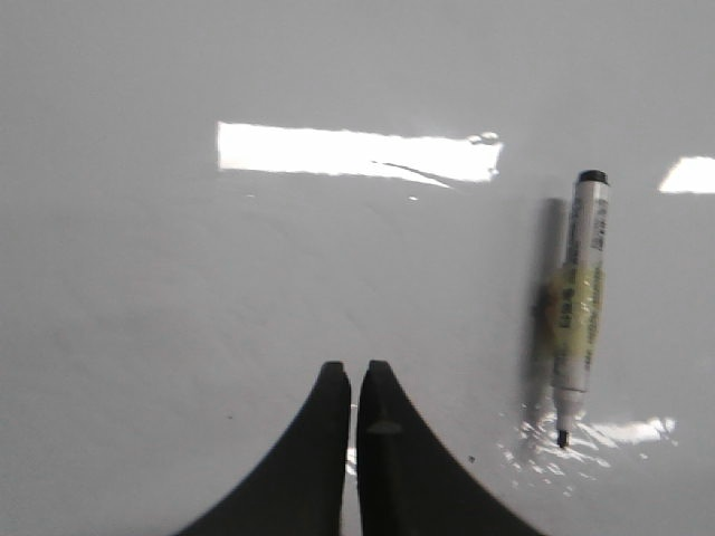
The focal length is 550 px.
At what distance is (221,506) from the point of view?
0.066m

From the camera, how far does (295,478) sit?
7.2cm

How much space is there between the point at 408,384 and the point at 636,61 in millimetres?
217

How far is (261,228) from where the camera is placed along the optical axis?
0.228 m

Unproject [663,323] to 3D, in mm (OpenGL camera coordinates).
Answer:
(153, -39, -279)

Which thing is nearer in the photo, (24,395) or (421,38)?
(24,395)

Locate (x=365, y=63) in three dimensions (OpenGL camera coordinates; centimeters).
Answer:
(0.3, 8.3, -25.2)

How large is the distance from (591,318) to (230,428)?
159mm

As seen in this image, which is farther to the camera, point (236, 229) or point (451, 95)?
point (451, 95)

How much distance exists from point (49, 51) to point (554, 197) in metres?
0.228

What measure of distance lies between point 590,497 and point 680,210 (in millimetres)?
155

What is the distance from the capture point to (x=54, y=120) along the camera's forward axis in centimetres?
20.9

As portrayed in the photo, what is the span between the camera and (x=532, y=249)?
0.265 metres

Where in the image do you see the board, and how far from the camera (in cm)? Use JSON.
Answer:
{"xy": [169, 314], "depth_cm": 21.2}

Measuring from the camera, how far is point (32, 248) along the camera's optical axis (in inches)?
7.99

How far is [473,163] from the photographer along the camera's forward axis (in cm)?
26.2

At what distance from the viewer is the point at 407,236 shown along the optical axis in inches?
9.69
